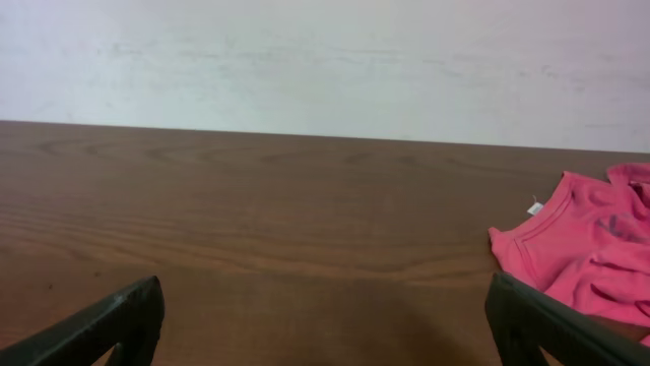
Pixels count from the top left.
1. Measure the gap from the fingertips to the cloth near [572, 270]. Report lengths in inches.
Approximately 11.5 inches.
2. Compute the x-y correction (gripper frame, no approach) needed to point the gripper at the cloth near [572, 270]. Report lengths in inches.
Right by 8.5 inches / down by 4.6 inches.
